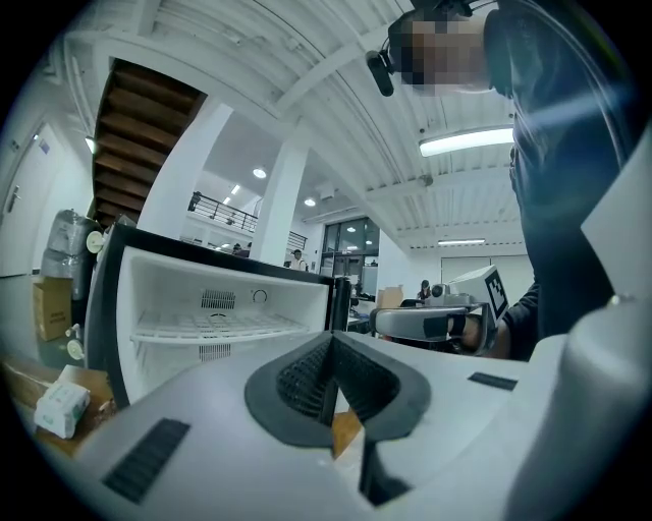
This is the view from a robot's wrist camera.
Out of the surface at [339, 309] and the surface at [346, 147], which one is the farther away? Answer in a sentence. It would be the surface at [346, 147].
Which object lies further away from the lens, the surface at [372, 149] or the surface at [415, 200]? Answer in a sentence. My answer is the surface at [415, 200].
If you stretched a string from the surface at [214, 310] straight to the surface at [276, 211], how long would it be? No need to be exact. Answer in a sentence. They're about 1.0 m apart.
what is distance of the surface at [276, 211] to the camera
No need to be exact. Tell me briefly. Looks like 1.2 m.
